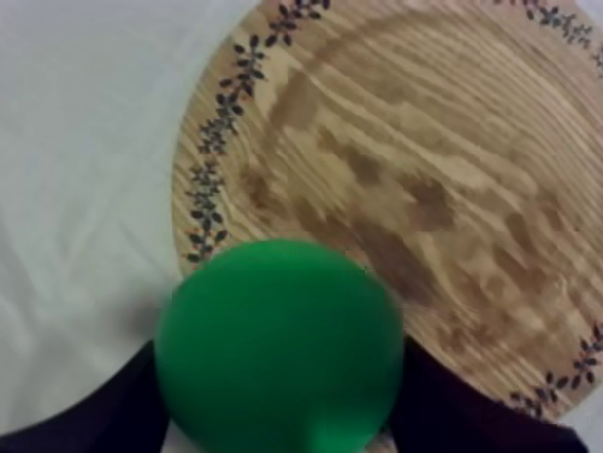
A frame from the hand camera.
### What is the depth value of the surface at column 194, row 147? (in mm) Roughly is fine. Answer in a sentence.
The photo places the surface at column 194, row 147 at a depth of 285 millimeters.

### Range to the surface at column 598, row 366? (in mm) Roughly is fine. Answer in a sentence.
From the viewpoint of this photo, the surface at column 598, row 366 is 248 millimeters away.

### I want to know how far the surface at column 519, row 331 is from the camera. (in mm) Roughly is fine. Answer in a sentence.
The distance between the camera and the surface at column 519, row 331 comes out to 262 millimeters.

